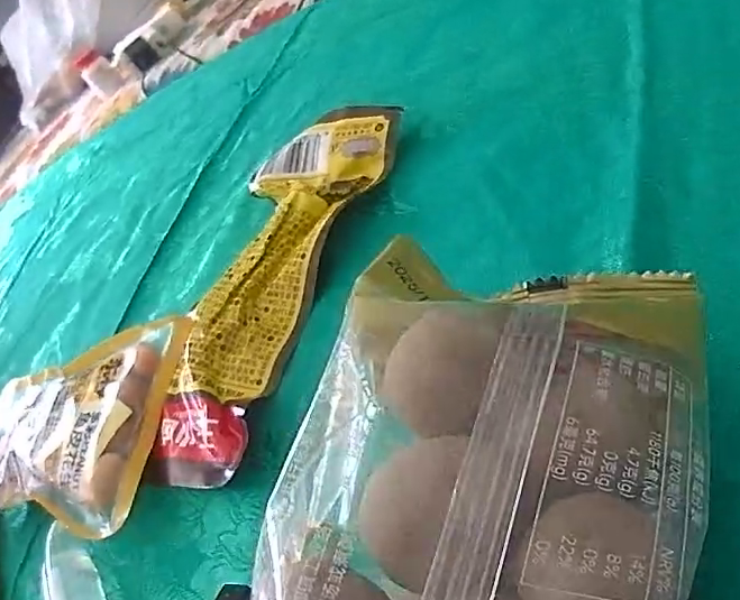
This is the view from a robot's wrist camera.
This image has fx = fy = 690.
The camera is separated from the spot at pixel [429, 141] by 260 millimetres.
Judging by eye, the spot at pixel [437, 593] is 85 millimetres from the camera.
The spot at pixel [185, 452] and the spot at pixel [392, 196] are 114 millimetres apart.
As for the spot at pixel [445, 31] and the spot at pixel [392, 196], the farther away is the spot at pixel [445, 31].
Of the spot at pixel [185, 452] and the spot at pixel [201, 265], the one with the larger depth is the spot at pixel [201, 265].
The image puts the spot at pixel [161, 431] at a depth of 224 millimetres.
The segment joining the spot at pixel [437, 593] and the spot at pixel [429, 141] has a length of 201 millimetres.
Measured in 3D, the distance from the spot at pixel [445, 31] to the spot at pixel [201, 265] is 160 millimetres.
